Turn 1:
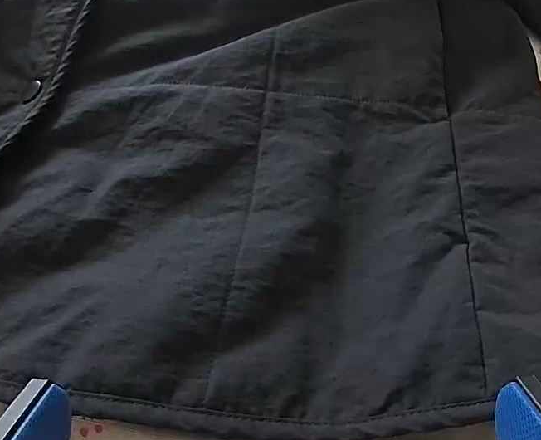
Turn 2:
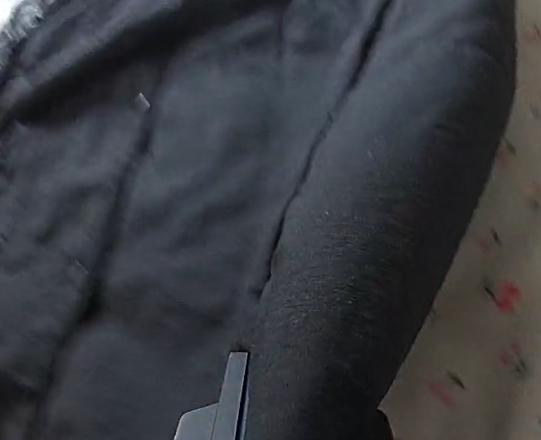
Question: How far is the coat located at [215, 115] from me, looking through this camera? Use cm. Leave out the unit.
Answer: 34.0

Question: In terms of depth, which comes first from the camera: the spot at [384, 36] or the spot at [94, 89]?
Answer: spot at [384, 36]

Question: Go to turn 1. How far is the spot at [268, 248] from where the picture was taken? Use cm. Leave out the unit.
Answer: 21.6

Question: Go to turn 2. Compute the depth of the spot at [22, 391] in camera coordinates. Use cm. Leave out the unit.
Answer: 27.7

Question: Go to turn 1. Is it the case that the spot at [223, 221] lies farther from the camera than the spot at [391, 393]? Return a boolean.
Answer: True

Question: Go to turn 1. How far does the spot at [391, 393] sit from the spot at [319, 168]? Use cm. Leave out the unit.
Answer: 11.5

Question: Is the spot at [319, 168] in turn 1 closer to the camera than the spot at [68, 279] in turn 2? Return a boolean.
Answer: True

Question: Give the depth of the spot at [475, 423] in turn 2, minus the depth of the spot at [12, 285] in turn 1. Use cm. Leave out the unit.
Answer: -4.3

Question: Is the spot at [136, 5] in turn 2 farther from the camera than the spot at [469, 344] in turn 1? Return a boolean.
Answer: True

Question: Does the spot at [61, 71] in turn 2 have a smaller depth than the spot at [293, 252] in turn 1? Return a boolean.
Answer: False

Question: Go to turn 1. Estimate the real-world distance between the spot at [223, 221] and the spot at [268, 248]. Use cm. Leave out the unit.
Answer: 2.6

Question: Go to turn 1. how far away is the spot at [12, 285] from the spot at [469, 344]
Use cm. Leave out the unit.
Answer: 19.4

